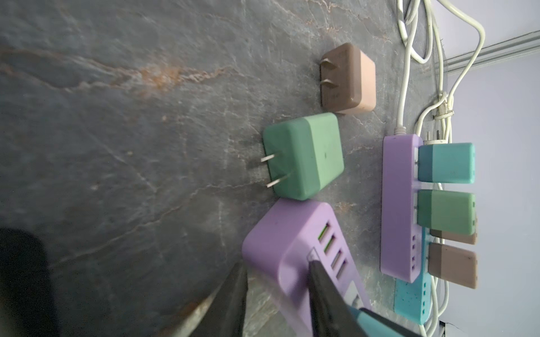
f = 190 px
Q: camera-relative depth of the teal plug at (445, 160) versus the brown plug at (347, 68): farther or closer?
A: Farther.
Q: Would moving the gripper left take it toward the teal plug at (445, 160)? Yes or no?
A: No.
Q: Quick one: left or right to line the gripper up with the brown plug at (347, 68)?
A: Right.
